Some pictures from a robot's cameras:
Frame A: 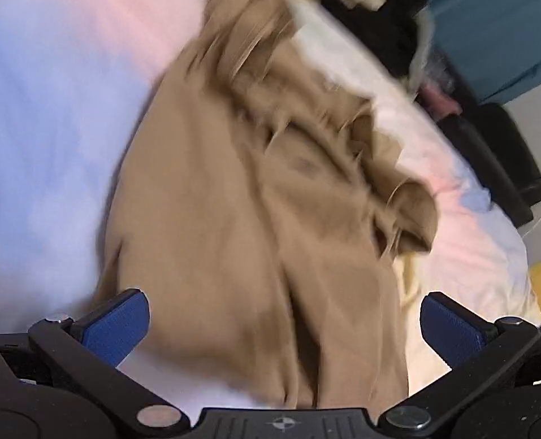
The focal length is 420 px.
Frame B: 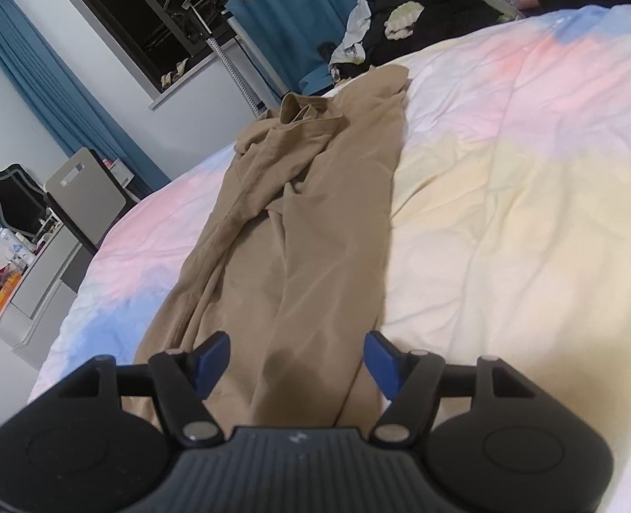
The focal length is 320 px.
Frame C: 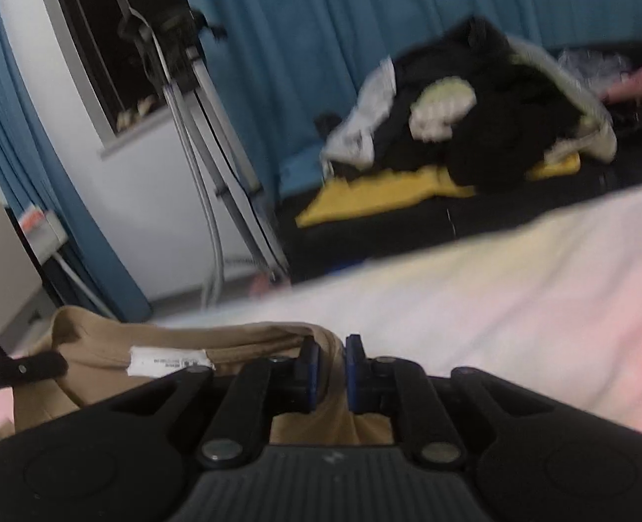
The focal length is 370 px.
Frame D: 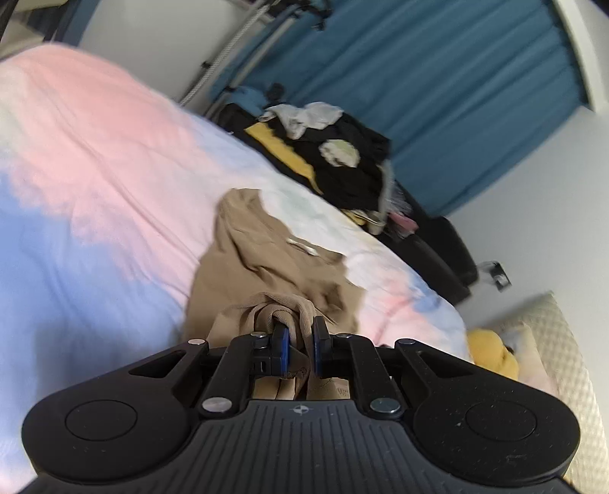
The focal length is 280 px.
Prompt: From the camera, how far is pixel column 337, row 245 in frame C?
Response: 77.7 cm

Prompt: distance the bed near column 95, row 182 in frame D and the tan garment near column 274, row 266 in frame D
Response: 21.8 cm

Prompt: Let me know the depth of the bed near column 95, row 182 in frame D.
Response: 23.1 cm

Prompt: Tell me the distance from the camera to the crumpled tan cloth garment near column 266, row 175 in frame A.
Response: 25.9 cm

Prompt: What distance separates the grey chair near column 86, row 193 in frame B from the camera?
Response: 106.7 cm

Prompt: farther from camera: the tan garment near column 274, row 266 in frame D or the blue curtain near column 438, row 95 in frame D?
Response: the blue curtain

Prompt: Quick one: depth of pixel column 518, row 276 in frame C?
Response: 23.5 cm

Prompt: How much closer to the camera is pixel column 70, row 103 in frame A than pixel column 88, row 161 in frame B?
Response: 87.3 cm

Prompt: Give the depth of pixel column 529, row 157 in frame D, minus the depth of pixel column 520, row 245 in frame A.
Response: 52.4 cm

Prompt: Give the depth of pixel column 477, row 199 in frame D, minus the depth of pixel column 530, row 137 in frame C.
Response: 110.1 cm

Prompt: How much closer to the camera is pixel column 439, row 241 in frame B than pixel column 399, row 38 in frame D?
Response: 85.6 cm

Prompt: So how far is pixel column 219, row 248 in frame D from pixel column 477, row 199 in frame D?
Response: 199.6 cm

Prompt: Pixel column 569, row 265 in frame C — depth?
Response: 22.1 cm

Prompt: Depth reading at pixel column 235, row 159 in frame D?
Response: 43.5 cm

